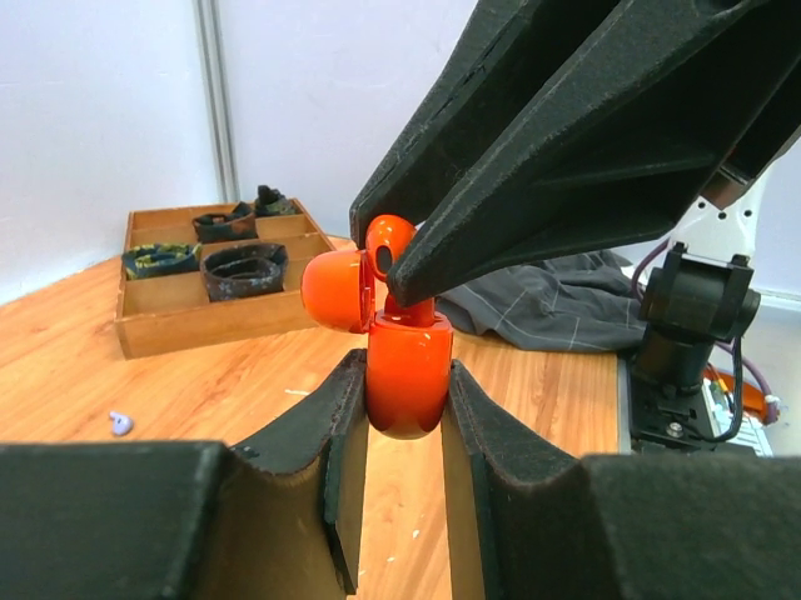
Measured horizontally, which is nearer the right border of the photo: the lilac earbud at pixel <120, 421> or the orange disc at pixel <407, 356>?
the orange disc
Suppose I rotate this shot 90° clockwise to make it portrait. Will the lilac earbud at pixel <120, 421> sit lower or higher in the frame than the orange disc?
higher
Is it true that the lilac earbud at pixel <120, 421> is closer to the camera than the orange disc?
no
